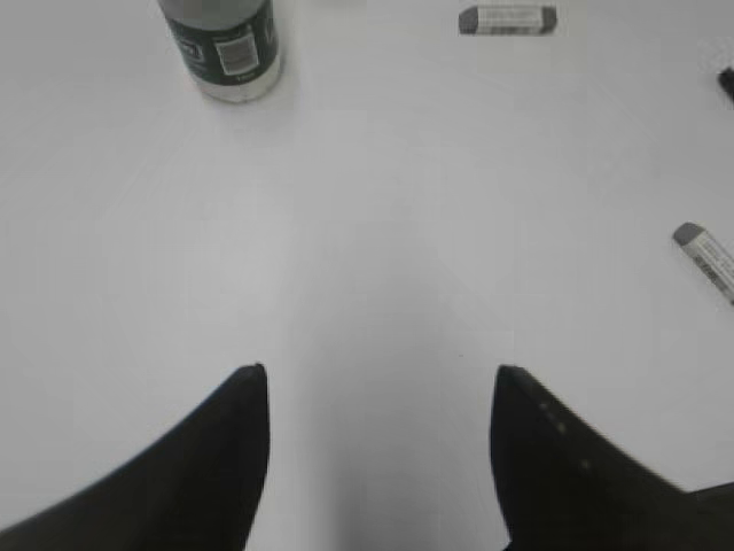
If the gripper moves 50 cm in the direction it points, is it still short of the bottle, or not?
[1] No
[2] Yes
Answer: [1]
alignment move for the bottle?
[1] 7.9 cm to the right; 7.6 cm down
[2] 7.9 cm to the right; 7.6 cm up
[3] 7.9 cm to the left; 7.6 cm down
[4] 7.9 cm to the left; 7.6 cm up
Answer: [4]
